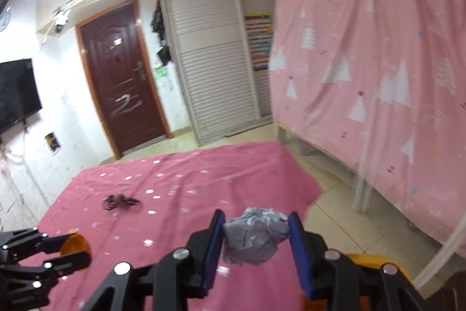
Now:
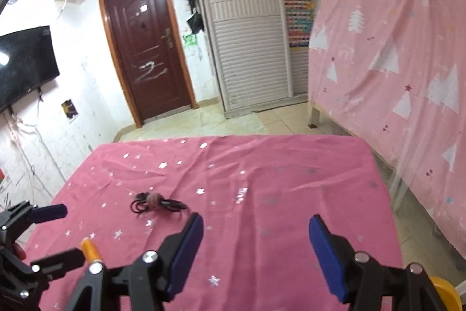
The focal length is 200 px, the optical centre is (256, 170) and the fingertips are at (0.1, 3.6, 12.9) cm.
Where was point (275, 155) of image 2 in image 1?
[203, 162]
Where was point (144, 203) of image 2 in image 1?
[112, 202]
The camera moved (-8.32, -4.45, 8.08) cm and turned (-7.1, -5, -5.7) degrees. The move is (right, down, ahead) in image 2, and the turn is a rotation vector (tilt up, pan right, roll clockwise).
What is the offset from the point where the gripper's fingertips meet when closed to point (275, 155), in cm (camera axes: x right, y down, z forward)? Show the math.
Match in image 1: (203, 162)
Lens distortion: small
With the camera's turn undone = (203, 162) rotated by (7.1, 5, 5.7) degrees = (223, 133)
Shift in x = 223 - 275 = -52 px
Pixels from centre = 223 - 256 = -33 px
Depth = (focal length * move right - pixels from centre * move ahead) / shift = (200 * (-8.32) - (-33) * 8.08) / (-52) = (-1664 - (-266.64)) / (-52) = -1397.36 / (-52) = 26.9 cm
Right of the camera = (x - centre x) * depth / focal length = (275 - 256) * 26.9 / 200 = 2.6 cm
Down from the camera = (y - centre y) * depth / focal length = (155 - 170) * 26.9 / 200 = -2.0 cm
Offset = (right, down, depth) - fingertips = (2.6, -2.0, 26.9) - (0.1, 3.6, 12.9) = (2.5, -5.6, 14.0) cm
Would the fingertips close on that exact spot? no
